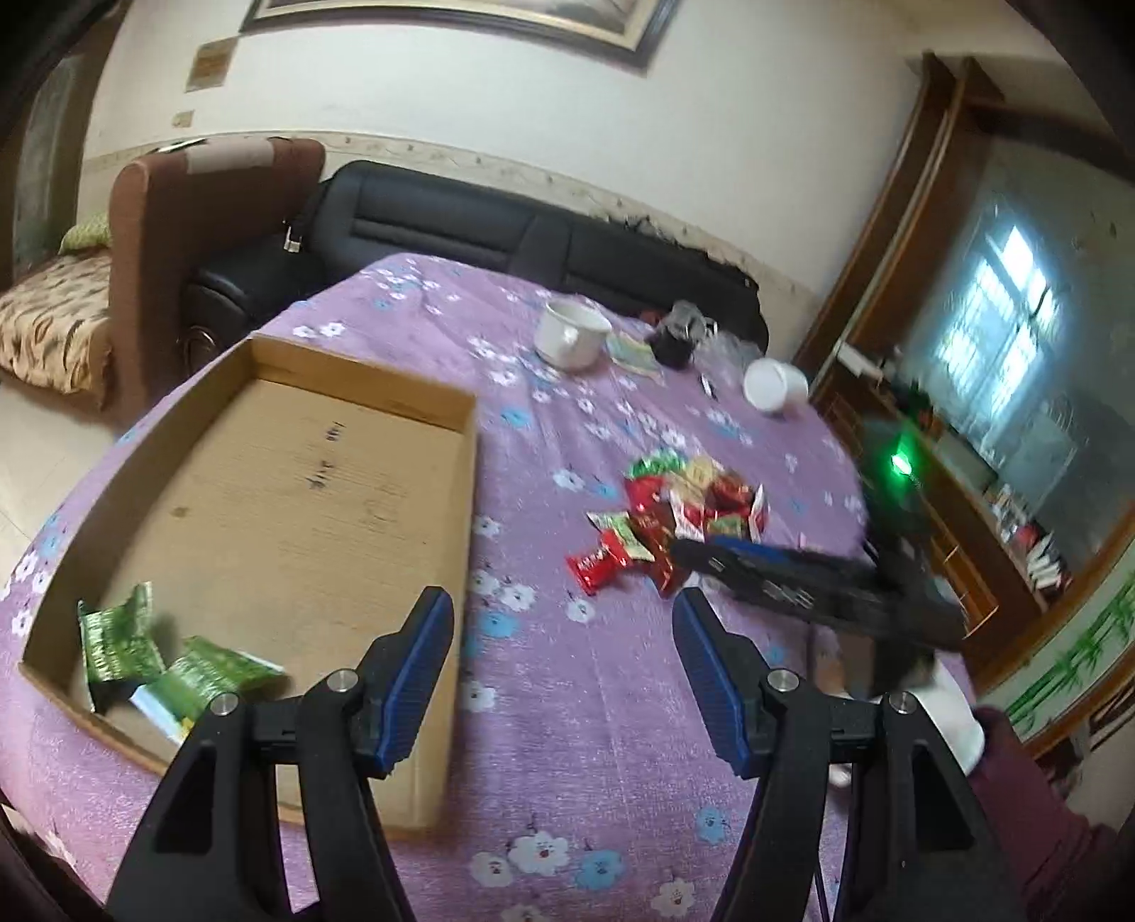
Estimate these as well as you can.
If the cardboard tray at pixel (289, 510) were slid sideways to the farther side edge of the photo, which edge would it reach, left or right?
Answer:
Right.
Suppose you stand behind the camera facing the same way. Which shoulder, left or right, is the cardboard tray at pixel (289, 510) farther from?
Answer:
Right.
